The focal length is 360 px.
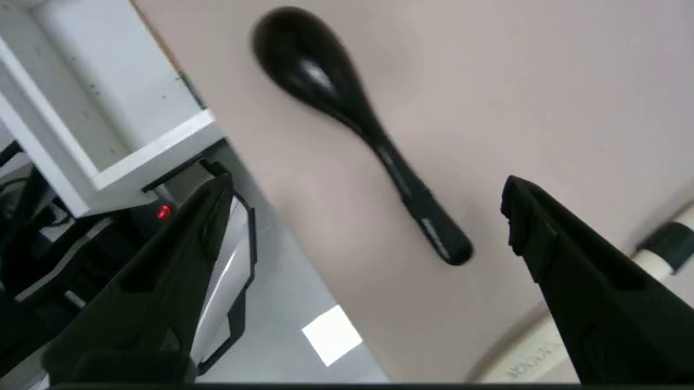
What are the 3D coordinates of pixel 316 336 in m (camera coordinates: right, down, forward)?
(-0.072, 0.364, 0.902)

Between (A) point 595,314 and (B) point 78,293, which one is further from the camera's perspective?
(B) point 78,293

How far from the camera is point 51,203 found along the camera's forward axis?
0.67m

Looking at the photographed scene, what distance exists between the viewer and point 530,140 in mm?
182

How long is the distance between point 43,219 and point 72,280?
131mm

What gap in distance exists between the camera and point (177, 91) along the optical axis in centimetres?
54.9

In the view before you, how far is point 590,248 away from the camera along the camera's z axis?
0.278ft

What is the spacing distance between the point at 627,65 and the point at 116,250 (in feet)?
2.71

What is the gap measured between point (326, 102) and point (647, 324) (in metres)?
0.13

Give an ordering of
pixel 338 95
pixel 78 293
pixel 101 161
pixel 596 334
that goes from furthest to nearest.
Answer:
1. pixel 78 293
2. pixel 101 161
3. pixel 338 95
4. pixel 596 334

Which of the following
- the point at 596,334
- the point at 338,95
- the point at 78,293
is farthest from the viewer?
the point at 78,293

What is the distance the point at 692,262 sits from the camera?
0.21 metres

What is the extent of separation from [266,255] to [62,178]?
1.675ft

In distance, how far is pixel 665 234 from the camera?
0.635ft

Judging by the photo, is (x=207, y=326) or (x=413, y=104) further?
(x=207, y=326)

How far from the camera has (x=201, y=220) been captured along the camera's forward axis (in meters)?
0.09

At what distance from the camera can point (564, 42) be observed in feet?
0.59

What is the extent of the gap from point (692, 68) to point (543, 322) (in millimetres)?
162

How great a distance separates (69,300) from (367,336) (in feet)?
2.34

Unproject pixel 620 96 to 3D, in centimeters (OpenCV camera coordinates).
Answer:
(14.8, -5.2, 18.8)

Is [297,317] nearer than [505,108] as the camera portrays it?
No

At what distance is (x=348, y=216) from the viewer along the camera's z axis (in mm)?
171

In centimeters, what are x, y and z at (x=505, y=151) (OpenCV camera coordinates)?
(8.2, -2.2, 18.0)
